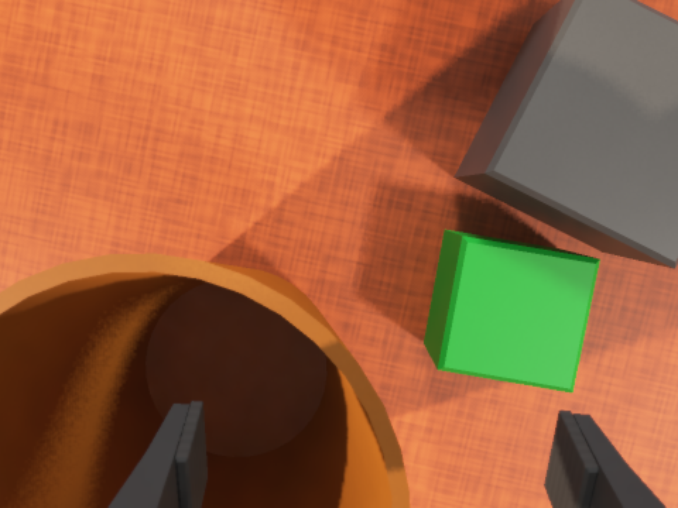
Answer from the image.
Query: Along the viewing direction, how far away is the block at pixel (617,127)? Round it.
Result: It's roughly 0.17 m from the lens.
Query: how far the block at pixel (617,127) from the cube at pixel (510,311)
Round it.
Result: Around 0.05 m, point to point.
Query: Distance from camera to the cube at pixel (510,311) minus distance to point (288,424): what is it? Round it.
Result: I'd say -0.04 m.
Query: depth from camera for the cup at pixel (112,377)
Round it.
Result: The depth is 0.20 m.
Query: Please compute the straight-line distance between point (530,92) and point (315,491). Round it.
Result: roughly 0.11 m
